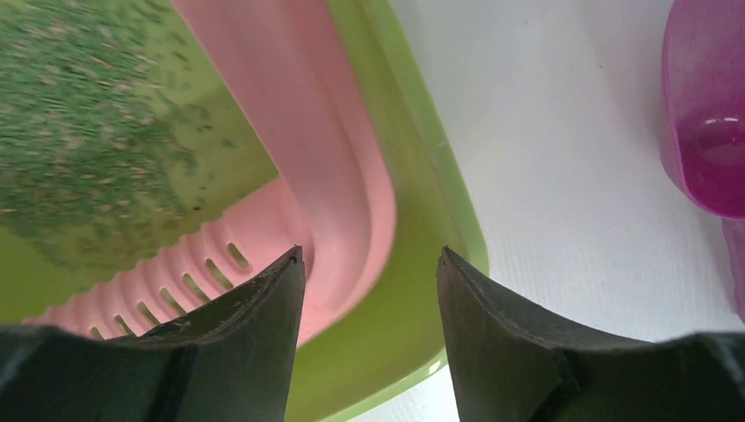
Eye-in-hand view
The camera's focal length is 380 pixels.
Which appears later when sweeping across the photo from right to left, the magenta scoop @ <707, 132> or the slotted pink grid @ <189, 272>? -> the slotted pink grid
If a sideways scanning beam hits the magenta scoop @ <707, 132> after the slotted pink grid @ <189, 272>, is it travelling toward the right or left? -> right
